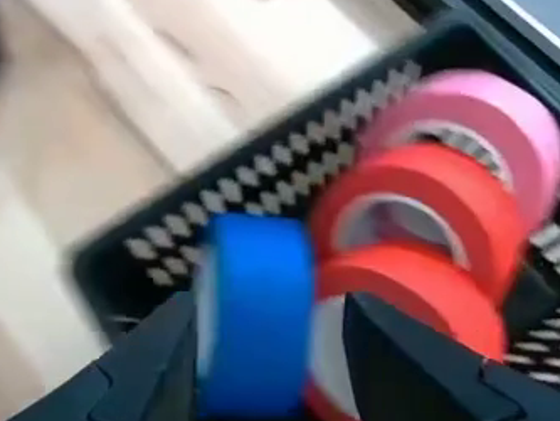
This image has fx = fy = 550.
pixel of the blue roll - 256,319
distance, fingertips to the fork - Not in frame.
